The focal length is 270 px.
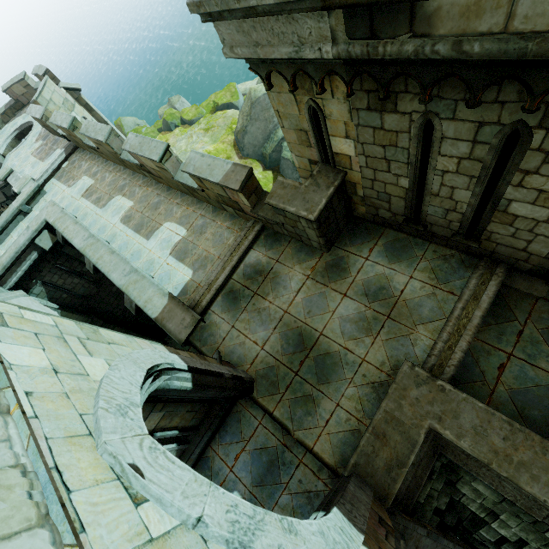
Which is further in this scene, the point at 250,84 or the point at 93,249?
the point at 250,84

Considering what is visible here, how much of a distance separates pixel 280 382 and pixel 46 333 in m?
4.34

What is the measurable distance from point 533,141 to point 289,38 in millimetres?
3195

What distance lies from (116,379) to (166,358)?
136cm

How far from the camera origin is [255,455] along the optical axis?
548cm

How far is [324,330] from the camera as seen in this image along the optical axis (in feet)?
19.6

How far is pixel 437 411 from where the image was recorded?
167 inches

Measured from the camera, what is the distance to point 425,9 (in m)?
2.52

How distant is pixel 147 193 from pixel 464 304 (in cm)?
1114

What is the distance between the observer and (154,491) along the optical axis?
65.0 inches

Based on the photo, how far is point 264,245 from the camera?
7.51m

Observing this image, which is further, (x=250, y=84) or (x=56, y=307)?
(x=250, y=84)

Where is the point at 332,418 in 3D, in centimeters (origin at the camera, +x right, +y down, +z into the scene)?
(111, 275, 525)

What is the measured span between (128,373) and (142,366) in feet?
1.19

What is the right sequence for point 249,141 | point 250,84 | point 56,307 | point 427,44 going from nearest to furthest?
point 427,44 < point 56,307 < point 249,141 < point 250,84

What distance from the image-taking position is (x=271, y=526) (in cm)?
196

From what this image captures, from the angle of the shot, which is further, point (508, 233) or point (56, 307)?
point (56, 307)

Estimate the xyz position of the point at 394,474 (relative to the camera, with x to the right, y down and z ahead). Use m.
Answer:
(1.80, 3.01, 4.12)

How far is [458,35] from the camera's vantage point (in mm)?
2553

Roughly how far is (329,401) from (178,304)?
446 cm

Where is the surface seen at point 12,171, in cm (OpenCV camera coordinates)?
(-1527, -603, 1600)

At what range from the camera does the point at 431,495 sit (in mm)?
4824

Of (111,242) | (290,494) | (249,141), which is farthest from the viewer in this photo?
(249,141)
